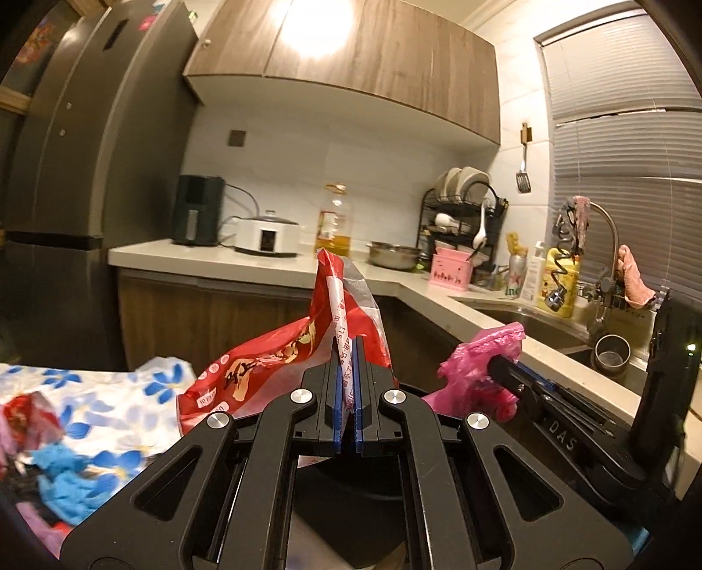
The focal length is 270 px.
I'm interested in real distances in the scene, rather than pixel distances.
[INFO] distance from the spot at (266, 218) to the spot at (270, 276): 14.2in
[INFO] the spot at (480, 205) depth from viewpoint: 42.1in
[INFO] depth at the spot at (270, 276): 29.8in
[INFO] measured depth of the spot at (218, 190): 40.1in
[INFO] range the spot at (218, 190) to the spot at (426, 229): 41.8in
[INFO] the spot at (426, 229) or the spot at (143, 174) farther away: the spot at (426, 229)
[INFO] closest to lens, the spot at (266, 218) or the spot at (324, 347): the spot at (324, 347)
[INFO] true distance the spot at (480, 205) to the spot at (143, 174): 55.7in
